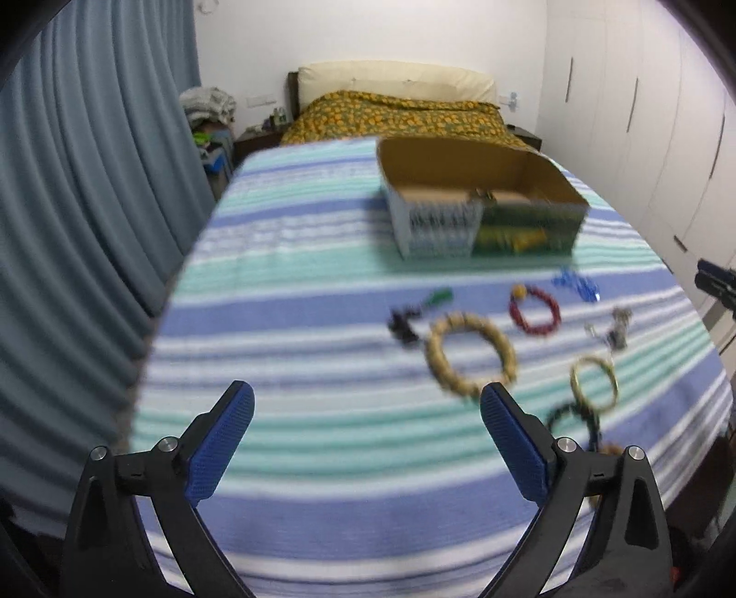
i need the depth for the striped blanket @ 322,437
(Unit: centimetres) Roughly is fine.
20 centimetres

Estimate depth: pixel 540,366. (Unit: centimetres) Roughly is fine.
23 centimetres

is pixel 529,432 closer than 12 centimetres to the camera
Yes

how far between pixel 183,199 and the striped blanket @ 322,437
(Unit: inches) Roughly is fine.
71 inches

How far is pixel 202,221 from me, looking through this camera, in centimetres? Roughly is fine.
159 centimetres

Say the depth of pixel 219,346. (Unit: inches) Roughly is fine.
10 inches

